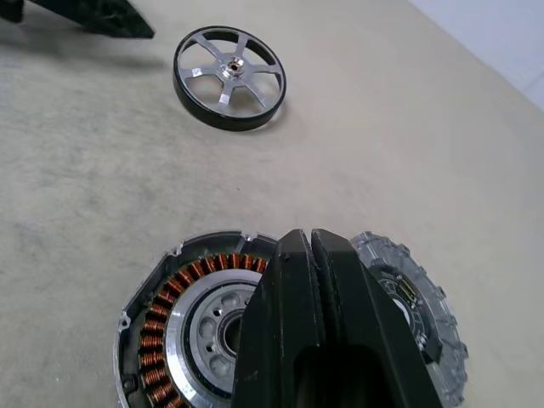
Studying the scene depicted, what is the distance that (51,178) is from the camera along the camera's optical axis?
0.172 m

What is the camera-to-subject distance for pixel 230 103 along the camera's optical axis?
0.799ft

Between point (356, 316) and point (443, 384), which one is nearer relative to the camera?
point (356, 316)

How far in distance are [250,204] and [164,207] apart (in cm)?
5.1

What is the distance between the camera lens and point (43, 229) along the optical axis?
15.5cm

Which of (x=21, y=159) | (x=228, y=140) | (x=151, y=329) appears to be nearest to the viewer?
(x=151, y=329)

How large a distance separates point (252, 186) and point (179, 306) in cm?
10.7

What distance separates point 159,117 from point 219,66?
58mm

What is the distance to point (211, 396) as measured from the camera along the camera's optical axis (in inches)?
4.37

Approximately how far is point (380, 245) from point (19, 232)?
0.171m

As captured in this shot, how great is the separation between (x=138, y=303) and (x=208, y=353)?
0.031 metres

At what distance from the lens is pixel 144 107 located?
0.737ft

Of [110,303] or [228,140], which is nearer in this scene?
[110,303]

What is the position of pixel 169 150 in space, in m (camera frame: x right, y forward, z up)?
(-0.061, 0.210, 0.033)

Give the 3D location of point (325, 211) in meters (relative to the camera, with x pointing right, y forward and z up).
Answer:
(0.039, 0.224, -0.005)

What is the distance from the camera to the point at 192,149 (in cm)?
21.7

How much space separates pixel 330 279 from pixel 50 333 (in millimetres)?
123

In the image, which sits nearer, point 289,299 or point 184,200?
point 289,299

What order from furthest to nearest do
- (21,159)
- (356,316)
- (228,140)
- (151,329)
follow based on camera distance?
(228,140), (21,159), (151,329), (356,316)

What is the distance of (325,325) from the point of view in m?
0.063

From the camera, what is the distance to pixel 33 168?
171 mm

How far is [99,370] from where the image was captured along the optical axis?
0.425 feet

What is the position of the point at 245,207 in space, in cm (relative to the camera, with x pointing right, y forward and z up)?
(-1.3, 20.3, -0.2)
